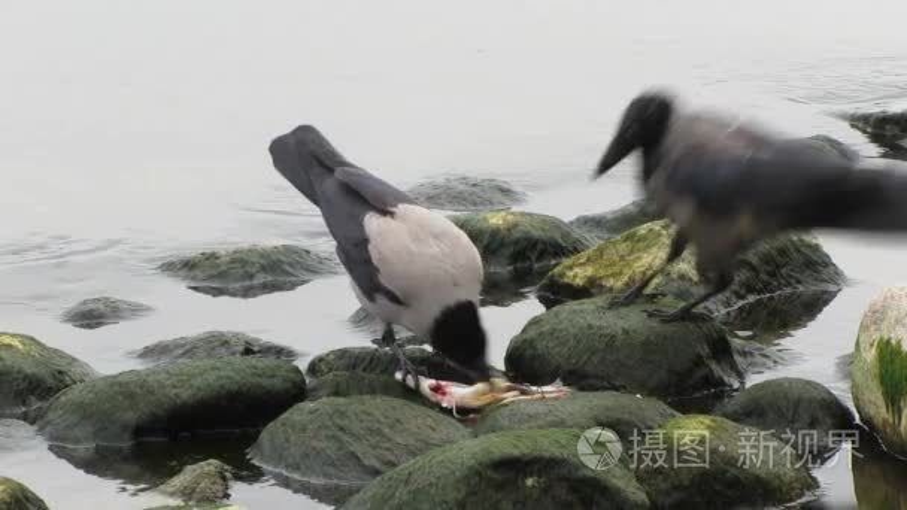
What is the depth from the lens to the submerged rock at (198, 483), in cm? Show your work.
Edge pixels: (156, 488), (229, 485)
Physical size parallel to the image plane ≈ 32.1 cm
Size in pixels = √((229 − 156)² + (488 − 485)²) = 73 px
Focal length ≈ 3530 px
Depth = focal length × physical size ÷ size in pixels = 3530 × 32.1 ÷ 73 = 1552.2 cm
